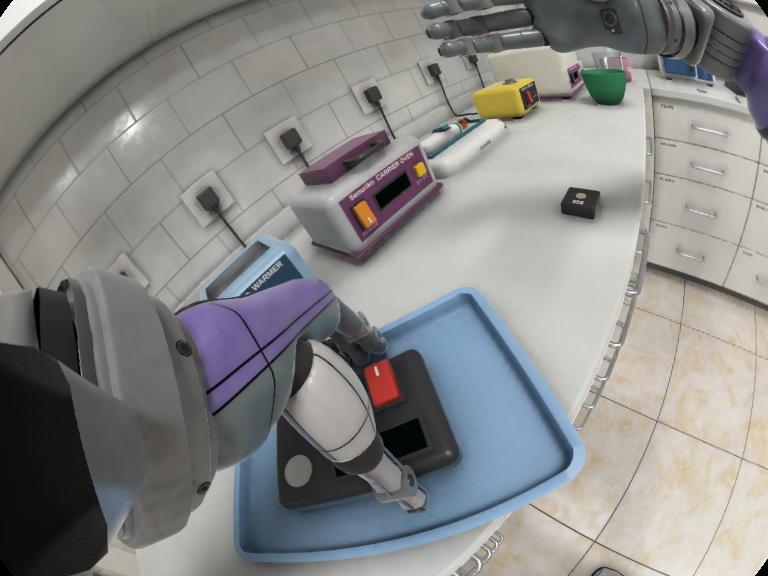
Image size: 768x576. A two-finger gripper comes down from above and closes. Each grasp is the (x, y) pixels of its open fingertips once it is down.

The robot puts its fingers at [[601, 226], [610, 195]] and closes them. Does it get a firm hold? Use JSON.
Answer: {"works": false, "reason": "slips"}

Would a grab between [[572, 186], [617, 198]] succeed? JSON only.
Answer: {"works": false, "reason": "misses"}

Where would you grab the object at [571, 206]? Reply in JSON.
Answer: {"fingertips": [[558, 203], [605, 207]]}

